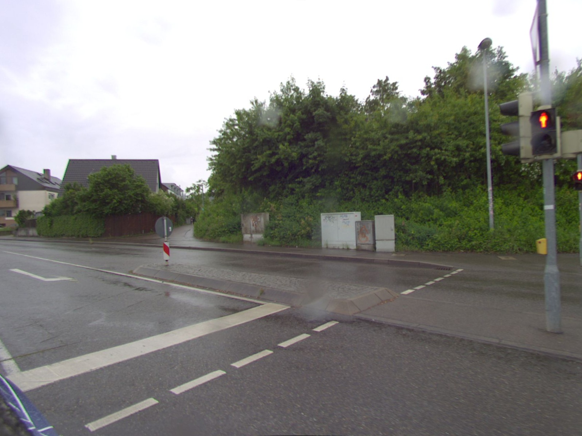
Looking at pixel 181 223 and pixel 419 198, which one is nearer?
pixel 419 198

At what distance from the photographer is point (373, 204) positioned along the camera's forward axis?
1843cm

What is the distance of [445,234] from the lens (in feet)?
47.1

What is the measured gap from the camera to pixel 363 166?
18.5 metres

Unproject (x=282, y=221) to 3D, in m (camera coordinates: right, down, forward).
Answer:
(-0.41, 0.20, 18.55)

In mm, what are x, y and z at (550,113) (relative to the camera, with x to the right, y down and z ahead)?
(3116, -1218, 4236)

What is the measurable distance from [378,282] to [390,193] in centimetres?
629

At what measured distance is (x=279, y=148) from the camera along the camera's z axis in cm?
2033

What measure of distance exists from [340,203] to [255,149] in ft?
22.2

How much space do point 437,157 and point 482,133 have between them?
3221mm

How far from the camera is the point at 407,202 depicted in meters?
17.2

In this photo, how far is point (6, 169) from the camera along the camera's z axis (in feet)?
208

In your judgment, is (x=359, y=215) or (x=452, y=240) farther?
(x=359, y=215)

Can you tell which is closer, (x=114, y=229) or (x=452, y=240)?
(x=452, y=240)

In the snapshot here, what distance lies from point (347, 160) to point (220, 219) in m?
8.73

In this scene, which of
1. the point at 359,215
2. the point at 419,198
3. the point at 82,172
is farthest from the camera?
the point at 82,172

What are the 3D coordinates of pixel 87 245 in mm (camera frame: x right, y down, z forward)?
(-13477, 1794, 24597)

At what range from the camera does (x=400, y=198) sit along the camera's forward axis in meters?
17.7

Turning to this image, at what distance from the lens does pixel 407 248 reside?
14584mm

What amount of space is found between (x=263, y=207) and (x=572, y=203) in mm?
15053

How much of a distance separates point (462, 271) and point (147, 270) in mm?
8659

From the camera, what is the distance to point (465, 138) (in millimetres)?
17177

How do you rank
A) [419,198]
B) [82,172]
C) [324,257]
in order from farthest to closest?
1. [82,172]
2. [419,198]
3. [324,257]
